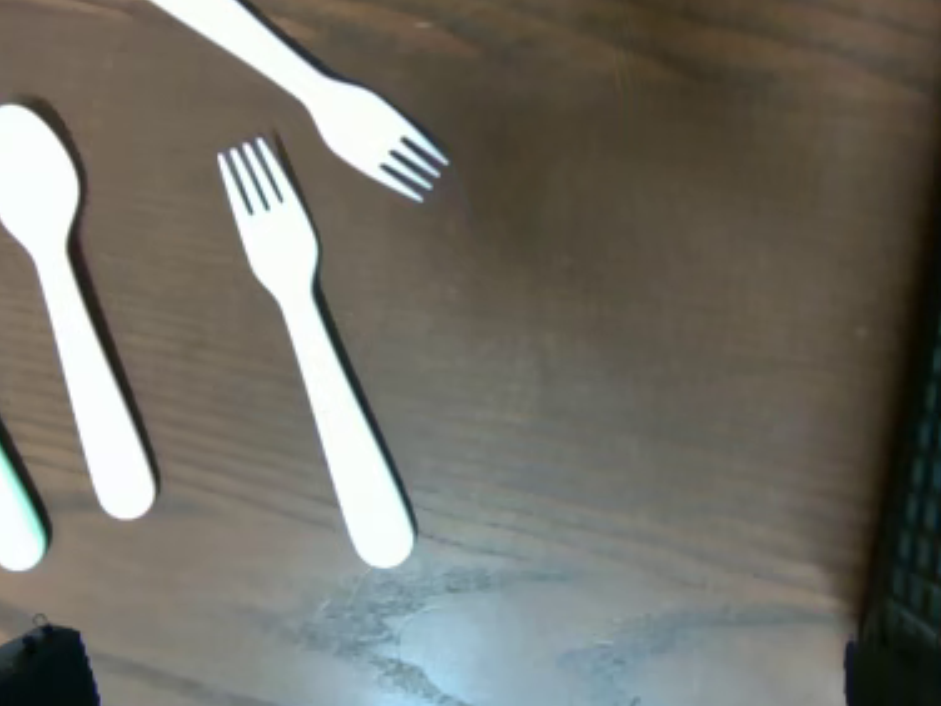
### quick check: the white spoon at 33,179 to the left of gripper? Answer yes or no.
Yes.

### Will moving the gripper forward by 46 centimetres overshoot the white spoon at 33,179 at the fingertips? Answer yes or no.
Yes.

